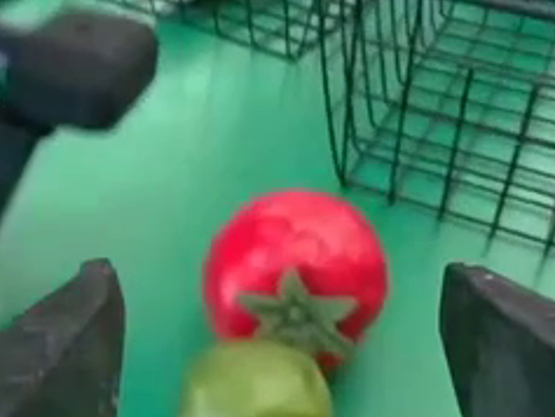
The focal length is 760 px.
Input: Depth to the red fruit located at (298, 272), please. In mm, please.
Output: 263
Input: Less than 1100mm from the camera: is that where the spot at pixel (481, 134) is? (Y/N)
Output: Y.
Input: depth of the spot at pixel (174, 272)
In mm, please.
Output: 340
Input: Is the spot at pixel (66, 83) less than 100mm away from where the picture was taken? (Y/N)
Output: N.
